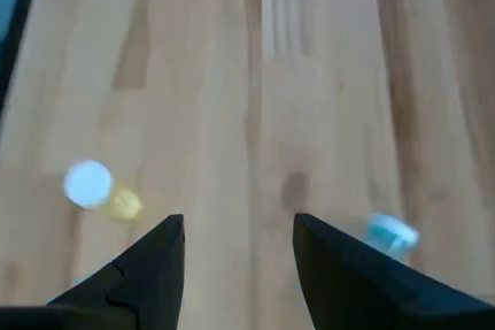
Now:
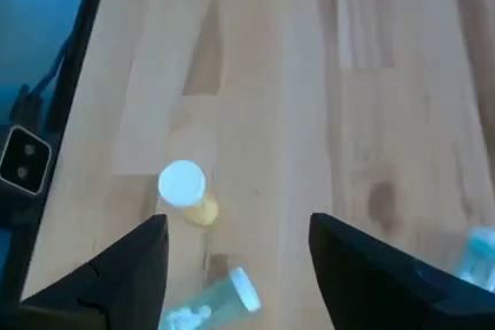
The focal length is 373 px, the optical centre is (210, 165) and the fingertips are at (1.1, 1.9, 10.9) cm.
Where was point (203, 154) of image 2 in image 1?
[129, 151]
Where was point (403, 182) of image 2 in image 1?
[316, 170]
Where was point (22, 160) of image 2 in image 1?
out of view
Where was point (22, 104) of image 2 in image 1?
out of view
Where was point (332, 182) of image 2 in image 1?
[248, 173]
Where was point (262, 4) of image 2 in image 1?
out of view
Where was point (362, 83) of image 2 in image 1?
[282, 73]
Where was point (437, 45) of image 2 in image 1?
[355, 29]
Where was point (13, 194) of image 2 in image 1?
out of view
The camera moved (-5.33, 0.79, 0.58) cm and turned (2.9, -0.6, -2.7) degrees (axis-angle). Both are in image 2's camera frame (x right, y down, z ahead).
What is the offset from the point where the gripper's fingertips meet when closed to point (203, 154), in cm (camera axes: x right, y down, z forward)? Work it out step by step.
Same point in image 1: (129, 151)
Lens distortion: small
Corrected for the turn = (129, 151) rotated by (-2.9, 0.6, 2.7) degrees = (133, 166)
Shift in x = 133 − 203 = -70 px
Pixels from centre = 133 − 210 = -77 px
Depth = (focal length × move right − pixels from centre × move ahead) ÷ shift = (373 × (-5.33) − (-77) × 0.58) ÷ (-70) = (-1988.09 − (-44.66)) ÷ (-70) = -1943.43 ÷ (-70) = 27.8 cm
Right of the camera = (x − centre x) × depth ÷ focal length = (203 − 210) × 27.8 ÷ 373 = -0.5 cm
Down from the camera = (y − centre y) × depth ÷ focal length = (154 − 165) × 27.8 ÷ 373 = -0.8 cm
From the fingertips = (right, down, depth) − fingertips = (-0.5, -0.8, 27.8) − (1.1, 1.9, 10.9) = (-1.6, -2.7, 16.9) cm
Would closing now pinch that exact spot? no
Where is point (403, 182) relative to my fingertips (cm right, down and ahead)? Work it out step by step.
Same point in image 1: (316, 170)
Lens distortion: small
Corrected for the turn = (316, 170) rotated by (-2.9, 0.6, 2.7) degrees = (320, 194)
Shift in x = 320 − 403 = -83 px
Pixels from centre = 320 − 210 = 110 px
Depth = (focal length × move right − pixels from centre × move ahead) ÷ shift = (373 × (-5.33) − 110 × 0.58) ÷ (-83) = (-1988.09 − 63.8) ÷ (-83) = -2051.89 ÷ (-83) = 24.7 cm
Right of the camera = (x − centre x) × depth ÷ focal length = (403 − 210) × 24.7 ÷ 373 = 12.8 cm
Down from the camera = (y − centre y) × depth ÷ focal length = (182 − 165) × 24.7 ÷ 373 = 1.1 cm
From the fingertips = (right, down, depth) − fingertips = (12.8, 1.1, 24.7) − (1.1, 1.9, 10.9) = (11.7, -0.8, 13.8) cm
Would closing now pinch that exact spot? no
